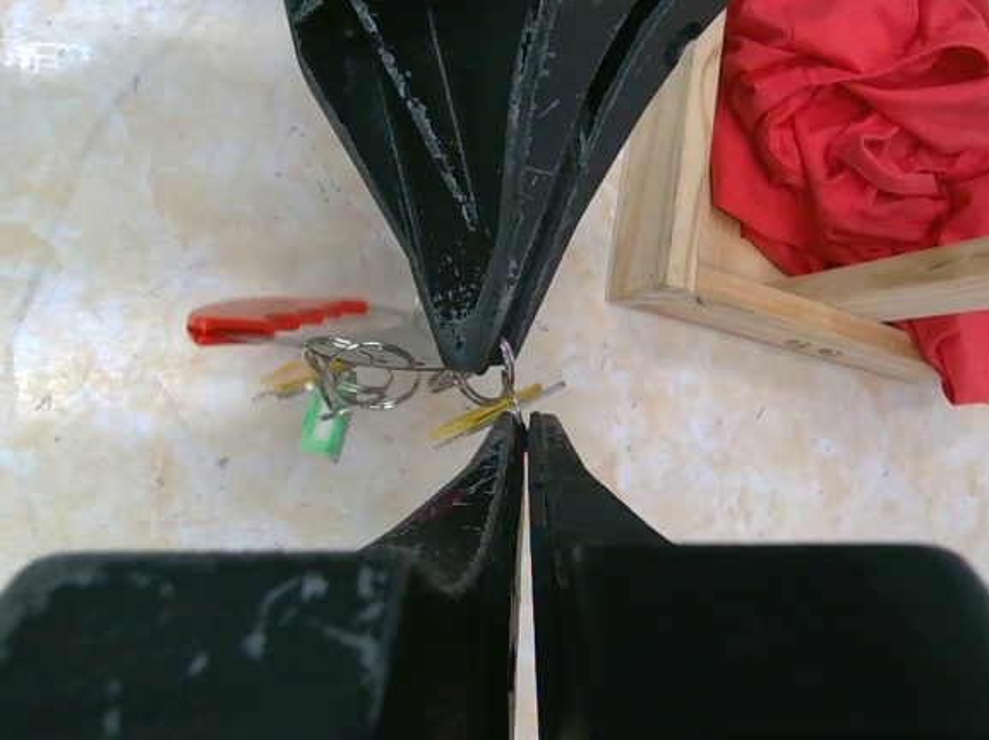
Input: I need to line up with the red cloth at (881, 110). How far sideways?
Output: Right 171 mm.
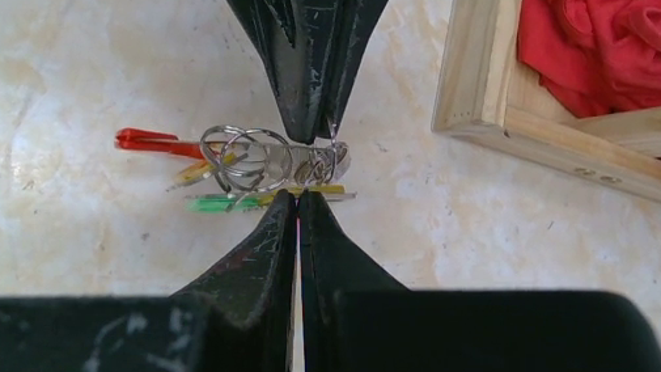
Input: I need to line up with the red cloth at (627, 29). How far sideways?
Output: Right 200 mm.
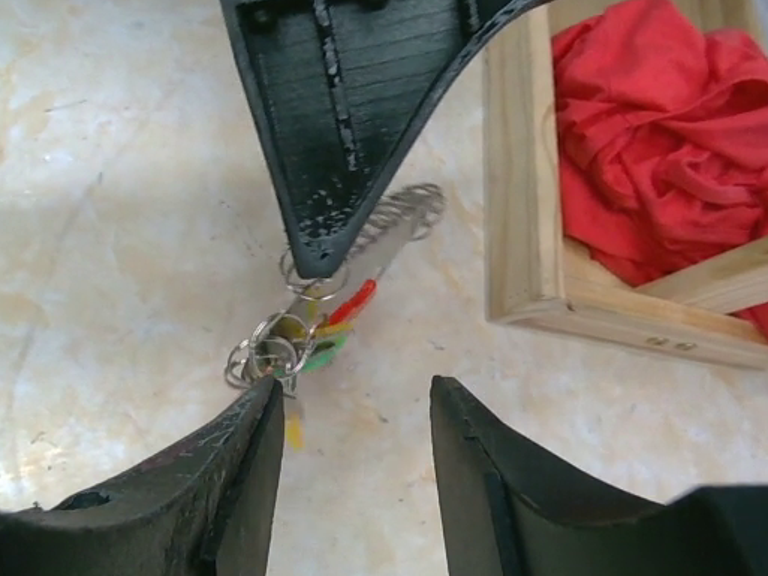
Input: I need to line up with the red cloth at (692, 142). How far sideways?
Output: Right 198 mm.
